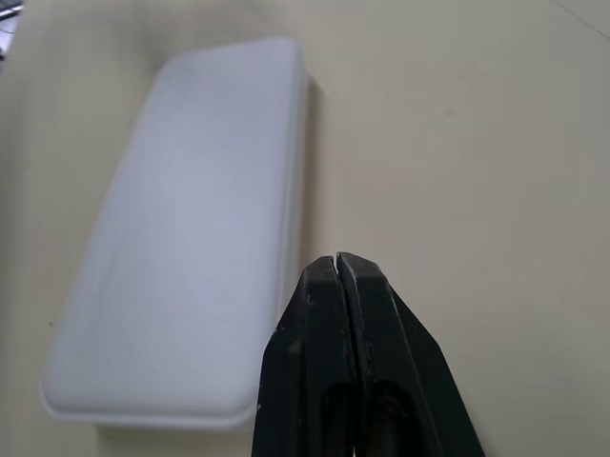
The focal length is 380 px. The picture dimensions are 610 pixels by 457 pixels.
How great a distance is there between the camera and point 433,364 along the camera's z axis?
6.1 cm

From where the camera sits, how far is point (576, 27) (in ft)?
0.71

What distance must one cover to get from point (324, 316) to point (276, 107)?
0.15 meters

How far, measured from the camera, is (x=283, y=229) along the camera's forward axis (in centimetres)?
15.0

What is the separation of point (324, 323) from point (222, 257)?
8.1 cm

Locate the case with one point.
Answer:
[192, 238]

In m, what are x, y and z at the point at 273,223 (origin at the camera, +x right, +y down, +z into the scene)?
(-0.011, -0.003, 0.148)

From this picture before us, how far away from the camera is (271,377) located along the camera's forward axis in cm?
6.0

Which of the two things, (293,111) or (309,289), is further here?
(293,111)

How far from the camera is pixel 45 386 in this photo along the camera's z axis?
133mm

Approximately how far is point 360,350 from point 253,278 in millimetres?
76

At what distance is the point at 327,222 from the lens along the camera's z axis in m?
0.17

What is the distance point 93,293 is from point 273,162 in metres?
0.09

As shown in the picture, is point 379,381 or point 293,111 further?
point 293,111

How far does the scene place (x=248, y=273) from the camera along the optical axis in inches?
5.27

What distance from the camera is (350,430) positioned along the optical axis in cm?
6.0

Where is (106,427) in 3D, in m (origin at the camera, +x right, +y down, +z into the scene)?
(-0.068, 0.070, 0.130)
